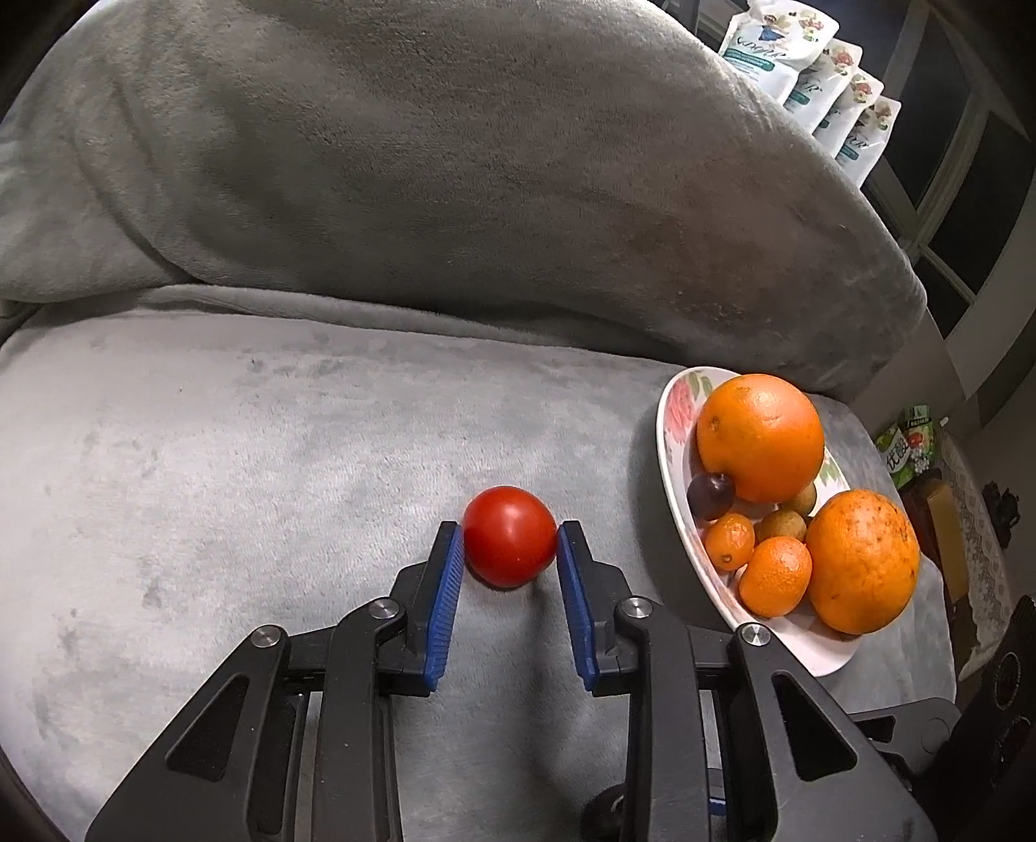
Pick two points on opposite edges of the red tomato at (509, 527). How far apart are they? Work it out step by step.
True size ≈ 3.3 cm
Edges: (509, 486), (509, 587)
Size in the image = 587 - 486 = 101 px
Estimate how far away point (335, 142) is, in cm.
11.7
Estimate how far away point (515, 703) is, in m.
0.105
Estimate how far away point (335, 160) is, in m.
0.124
